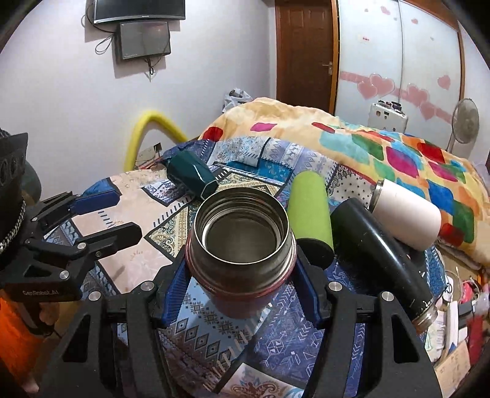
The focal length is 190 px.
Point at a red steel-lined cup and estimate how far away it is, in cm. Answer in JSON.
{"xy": [241, 244], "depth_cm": 11.5}
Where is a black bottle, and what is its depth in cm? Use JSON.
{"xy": [380, 244], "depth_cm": 17.3}
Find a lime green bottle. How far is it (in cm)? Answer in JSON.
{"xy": [310, 211], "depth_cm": 22.0}
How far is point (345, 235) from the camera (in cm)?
21.7
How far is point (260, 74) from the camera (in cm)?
213.5
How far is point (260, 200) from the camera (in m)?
0.114
